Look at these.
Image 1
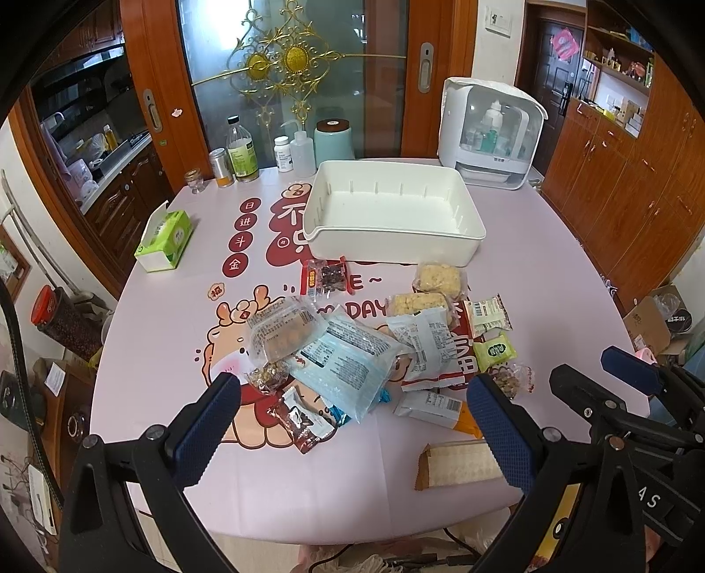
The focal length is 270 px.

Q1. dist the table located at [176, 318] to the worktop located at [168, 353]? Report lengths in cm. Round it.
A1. 7 cm.

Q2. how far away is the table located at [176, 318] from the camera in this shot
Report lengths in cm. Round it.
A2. 43 cm.

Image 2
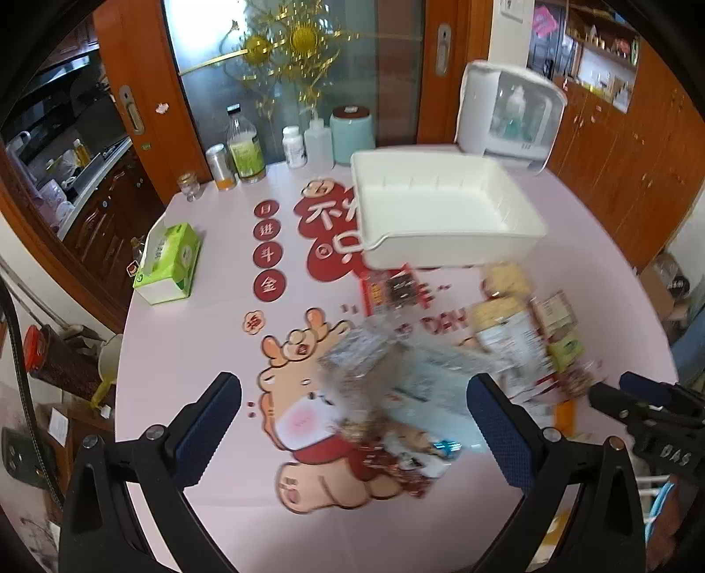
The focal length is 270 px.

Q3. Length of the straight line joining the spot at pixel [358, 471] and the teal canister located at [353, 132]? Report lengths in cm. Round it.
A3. 63 cm.

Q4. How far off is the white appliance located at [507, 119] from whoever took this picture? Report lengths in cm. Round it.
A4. 48 cm.

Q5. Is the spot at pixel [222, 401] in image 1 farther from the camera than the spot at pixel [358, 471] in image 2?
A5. No.

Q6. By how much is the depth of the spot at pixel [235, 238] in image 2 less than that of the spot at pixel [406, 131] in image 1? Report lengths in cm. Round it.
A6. 22 cm.

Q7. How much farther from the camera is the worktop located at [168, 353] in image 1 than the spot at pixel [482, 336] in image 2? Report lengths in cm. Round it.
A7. 7 cm.

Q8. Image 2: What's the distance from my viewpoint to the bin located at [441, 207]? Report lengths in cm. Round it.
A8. 51 cm.

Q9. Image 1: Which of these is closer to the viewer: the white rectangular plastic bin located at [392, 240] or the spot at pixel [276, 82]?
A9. The white rectangular plastic bin located at [392, 240].

